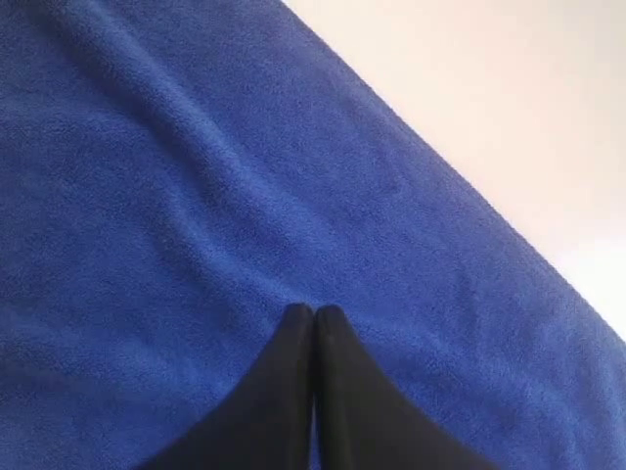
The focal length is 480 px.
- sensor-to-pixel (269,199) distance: 0.201 m
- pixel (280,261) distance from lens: 0.199 m
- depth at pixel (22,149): 0.187 m
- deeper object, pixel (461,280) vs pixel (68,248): pixel (461,280)
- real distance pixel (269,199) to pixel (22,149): 0.096 m
